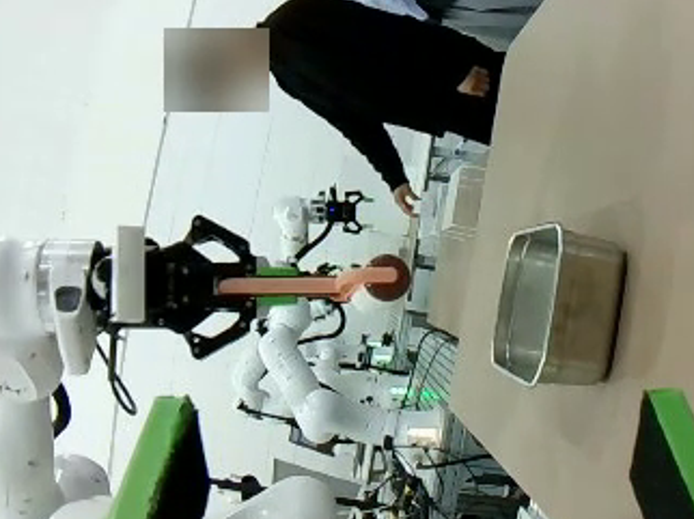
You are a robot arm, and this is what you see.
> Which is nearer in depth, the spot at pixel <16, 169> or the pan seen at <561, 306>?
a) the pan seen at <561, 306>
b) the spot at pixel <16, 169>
a
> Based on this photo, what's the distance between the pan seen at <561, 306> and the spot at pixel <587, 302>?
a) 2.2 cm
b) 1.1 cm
a
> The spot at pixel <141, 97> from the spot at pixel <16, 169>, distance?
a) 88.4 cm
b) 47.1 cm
a
